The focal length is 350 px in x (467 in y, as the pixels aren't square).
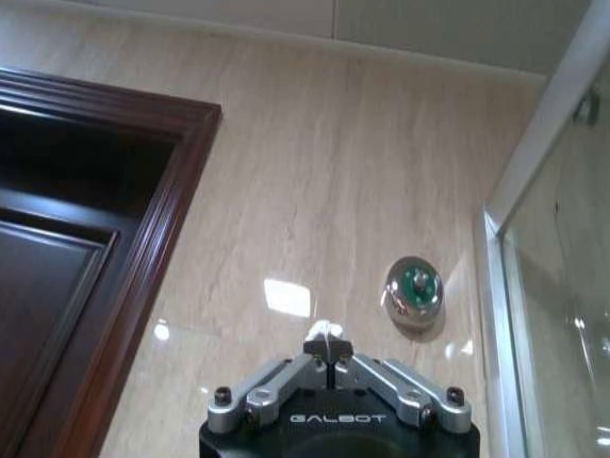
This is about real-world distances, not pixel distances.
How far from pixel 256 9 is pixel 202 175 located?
339 millimetres

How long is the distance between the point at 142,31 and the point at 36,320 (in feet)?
1.713

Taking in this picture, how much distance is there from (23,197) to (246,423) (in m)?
0.801

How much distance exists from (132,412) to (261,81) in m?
0.525

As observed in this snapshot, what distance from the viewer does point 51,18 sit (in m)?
0.837

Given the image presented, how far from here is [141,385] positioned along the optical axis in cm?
46.9

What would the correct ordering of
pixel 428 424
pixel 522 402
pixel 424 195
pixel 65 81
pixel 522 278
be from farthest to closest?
pixel 65 81 → pixel 424 195 → pixel 522 278 → pixel 522 402 → pixel 428 424

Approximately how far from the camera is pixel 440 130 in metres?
0.678

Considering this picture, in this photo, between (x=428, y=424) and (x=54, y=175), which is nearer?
(x=428, y=424)

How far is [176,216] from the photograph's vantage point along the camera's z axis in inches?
22.69

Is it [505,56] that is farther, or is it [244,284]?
[505,56]

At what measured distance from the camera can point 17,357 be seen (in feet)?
1.922

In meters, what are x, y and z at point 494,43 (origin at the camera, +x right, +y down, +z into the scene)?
(0.400, -0.293, 0.716)

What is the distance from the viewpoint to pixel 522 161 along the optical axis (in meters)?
0.453

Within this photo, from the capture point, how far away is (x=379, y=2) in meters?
0.715

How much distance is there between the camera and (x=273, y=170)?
631mm

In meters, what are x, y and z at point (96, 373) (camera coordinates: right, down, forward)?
(-0.281, 0.146, 0.463)

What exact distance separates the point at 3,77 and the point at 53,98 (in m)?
0.122

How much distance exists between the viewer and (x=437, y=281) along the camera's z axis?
49.6 centimetres

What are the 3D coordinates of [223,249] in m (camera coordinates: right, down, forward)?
(-0.132, 0.025, 0.559)

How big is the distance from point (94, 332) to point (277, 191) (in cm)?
36.5

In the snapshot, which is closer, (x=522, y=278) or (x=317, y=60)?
(x=522, y=278)

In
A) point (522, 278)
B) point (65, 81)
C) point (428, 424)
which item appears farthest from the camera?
point (65, 81)
